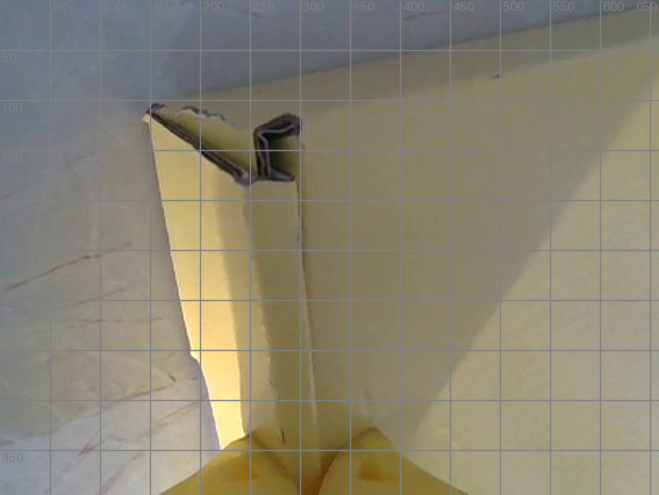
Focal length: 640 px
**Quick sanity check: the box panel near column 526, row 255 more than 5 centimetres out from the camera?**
yep

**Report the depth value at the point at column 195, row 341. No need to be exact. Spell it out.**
ten centimetres

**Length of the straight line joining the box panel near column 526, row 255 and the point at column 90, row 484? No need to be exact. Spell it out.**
eight centimetres

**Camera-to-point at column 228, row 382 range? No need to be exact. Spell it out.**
nine centimetres

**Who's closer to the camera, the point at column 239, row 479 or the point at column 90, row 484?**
the point at column 239, row 479

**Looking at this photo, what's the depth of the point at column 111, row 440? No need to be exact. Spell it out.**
ten centimetres

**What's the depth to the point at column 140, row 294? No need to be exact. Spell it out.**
nine centimetres

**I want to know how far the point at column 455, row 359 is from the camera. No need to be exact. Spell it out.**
ten centimetres

